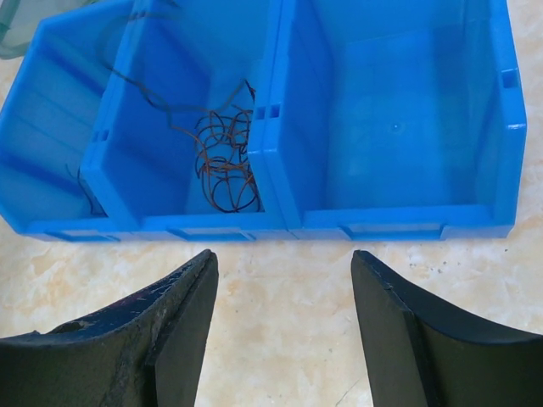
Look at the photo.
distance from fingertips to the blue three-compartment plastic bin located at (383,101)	25.2 cm.
